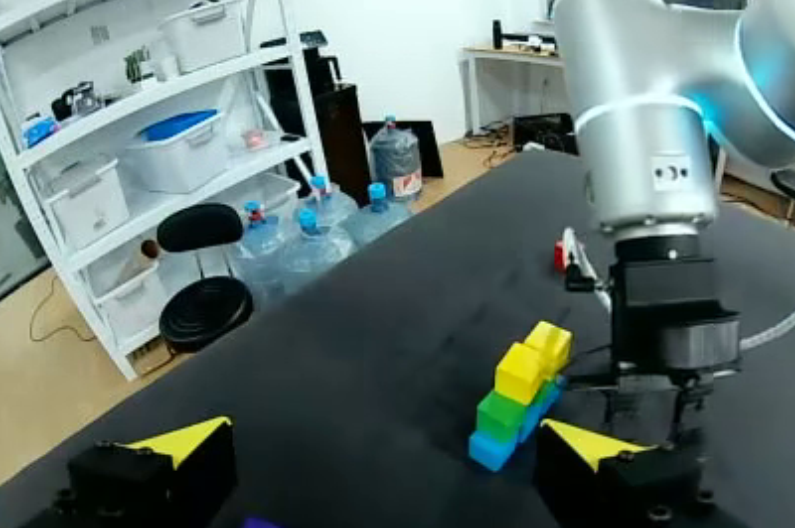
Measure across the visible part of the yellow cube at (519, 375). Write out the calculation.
Real size ≈ 4.0 cm
Endpoints: (506, 396), (536, 351)
Size in pixels = √((536 − 506)² + (396 − 351)²) = 54 px
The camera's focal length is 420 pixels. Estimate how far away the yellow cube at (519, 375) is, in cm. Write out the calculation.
Distance = focal length × real size / size in pixels = 420 × 4.0 / 54 = 31.1 cm
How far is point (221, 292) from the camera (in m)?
1.24
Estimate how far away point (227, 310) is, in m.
1.19
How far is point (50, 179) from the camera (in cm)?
131.0
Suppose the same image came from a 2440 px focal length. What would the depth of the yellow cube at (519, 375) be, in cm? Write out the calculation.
Distance = focal length × real size / size in pixels = 2440 × 4.0 / 54 = 180.7 cm
